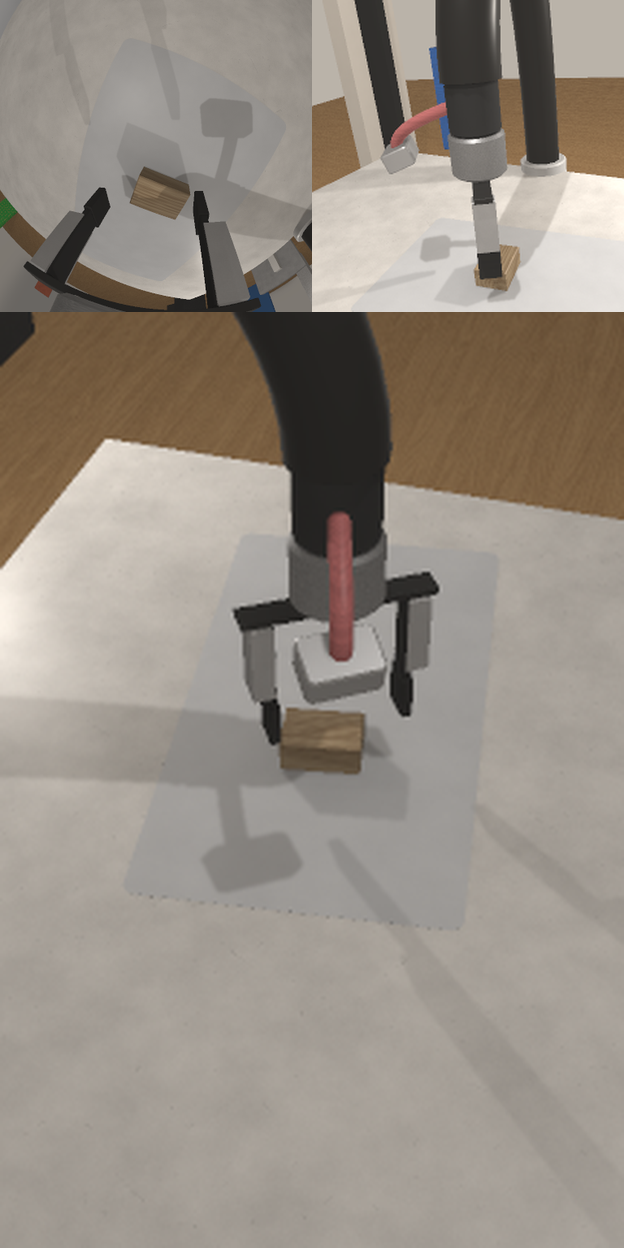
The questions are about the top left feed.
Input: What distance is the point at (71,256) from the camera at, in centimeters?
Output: Roughly 7 cm.
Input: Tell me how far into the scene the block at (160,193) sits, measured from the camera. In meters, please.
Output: Roughly 0.15 m.
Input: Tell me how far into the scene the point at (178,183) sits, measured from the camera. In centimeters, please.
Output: Roughly 16 cm.
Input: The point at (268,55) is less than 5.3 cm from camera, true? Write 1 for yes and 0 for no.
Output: 0
